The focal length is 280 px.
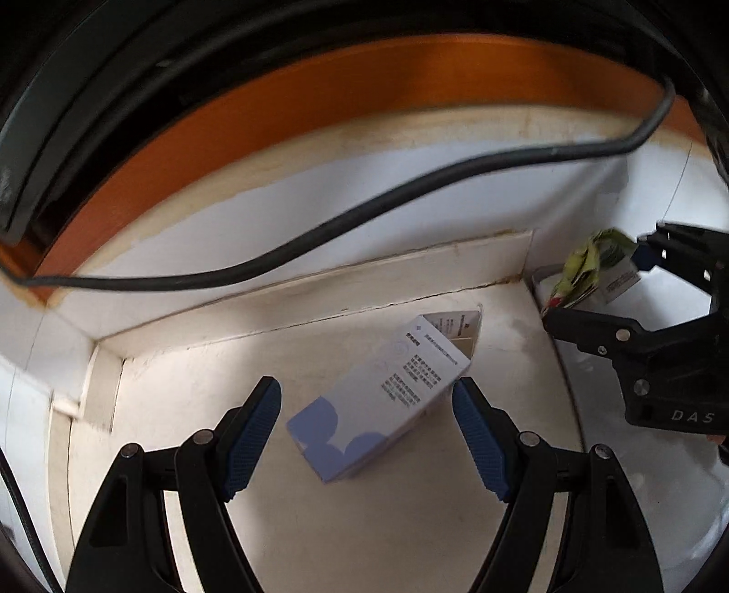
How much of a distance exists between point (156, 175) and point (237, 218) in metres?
0.043

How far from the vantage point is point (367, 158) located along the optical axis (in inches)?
3.64

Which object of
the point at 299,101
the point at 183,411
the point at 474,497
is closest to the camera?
the point at 299,101

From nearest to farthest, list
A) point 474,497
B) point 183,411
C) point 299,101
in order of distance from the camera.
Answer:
1. point 299,101
2. point 474,497
3. point 183,411

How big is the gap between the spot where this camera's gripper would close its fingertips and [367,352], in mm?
34

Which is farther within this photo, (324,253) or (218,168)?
(324,253)

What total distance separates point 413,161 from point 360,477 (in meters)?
0.148

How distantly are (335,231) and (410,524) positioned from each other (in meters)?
0.136

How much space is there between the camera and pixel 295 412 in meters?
0.154

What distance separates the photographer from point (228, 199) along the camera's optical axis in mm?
100

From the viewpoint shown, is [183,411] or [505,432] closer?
[505,432]

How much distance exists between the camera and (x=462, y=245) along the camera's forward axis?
0.137 metres

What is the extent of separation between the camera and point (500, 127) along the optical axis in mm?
80

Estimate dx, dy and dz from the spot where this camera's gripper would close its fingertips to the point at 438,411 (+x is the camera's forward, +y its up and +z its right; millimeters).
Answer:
(6, -19, 39)

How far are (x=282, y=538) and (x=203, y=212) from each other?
172mm

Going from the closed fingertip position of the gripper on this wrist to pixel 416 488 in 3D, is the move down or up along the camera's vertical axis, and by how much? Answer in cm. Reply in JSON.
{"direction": "down", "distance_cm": 5.4}

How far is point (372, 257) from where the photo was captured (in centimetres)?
14.2

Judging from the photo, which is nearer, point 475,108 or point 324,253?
point 475,108

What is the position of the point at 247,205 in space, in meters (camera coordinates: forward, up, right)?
(0.103, 0.043, -0.048)

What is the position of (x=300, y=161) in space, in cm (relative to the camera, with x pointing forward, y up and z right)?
(9.1, 5.4, -2.3)

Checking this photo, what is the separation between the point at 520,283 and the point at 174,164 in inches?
7.71

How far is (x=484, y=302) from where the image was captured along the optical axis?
0.525ft

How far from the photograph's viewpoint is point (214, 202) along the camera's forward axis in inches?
3.92

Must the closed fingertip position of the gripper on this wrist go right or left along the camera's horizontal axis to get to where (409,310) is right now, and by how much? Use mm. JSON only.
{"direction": "right", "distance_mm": 29}

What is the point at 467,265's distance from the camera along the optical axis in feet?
0.487

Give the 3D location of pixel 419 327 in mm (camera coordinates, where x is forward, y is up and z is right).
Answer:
(124, -8, 25)

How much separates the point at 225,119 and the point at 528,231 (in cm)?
15.0
